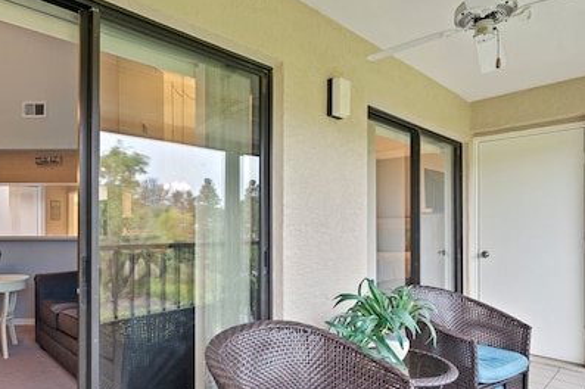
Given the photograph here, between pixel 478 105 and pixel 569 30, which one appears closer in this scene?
pixel 569 30

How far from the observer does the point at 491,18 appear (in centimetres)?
226

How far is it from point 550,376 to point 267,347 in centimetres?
312

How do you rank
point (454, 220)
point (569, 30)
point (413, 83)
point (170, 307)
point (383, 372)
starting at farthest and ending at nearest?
point (454, 220), point (413, 83), point (569, 30), point (170, 307), point (383, 372)

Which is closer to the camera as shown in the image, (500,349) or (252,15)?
(252,15)

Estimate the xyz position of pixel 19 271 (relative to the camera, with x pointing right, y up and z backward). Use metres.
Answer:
(-3.93, -1.11, -5.17)

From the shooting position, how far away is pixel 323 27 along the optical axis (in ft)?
8.64

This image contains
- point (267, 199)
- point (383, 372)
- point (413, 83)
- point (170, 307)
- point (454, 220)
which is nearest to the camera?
point (383, 372)

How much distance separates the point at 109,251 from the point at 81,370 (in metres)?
0.50

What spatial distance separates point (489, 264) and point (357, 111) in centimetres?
253

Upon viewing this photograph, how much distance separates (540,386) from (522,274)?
1.15m

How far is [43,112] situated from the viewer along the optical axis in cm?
547

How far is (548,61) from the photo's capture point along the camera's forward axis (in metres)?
3.42

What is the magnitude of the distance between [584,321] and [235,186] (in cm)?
361

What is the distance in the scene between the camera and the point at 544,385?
3.27 meters

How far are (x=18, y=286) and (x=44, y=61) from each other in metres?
3.41

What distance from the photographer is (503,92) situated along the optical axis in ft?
13.6

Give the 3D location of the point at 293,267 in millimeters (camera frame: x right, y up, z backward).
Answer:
(1, -435, -2256)

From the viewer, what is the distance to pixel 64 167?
594 centimetres

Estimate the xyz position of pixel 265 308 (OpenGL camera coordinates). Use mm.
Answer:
(-160, -668, -2191)

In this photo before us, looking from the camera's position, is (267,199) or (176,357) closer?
(176,357)

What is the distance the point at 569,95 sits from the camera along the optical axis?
3.83 m

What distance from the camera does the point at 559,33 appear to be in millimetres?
2966
